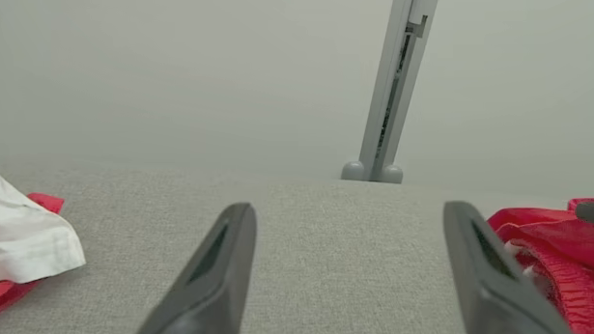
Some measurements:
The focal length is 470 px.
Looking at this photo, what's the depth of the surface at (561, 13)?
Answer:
736 mm from the camera.
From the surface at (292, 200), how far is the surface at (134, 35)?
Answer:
Estimated: 426 mm.
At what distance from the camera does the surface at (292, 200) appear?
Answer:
Its depth is about 426 mm.
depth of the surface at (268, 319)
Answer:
The camera is 279 mm from the surface at (268, 319).
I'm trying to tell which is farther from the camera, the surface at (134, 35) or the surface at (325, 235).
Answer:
I'd go with the surface at (134, 35).
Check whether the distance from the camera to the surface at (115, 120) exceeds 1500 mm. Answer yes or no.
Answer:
No.
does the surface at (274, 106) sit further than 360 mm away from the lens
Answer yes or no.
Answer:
Yes.
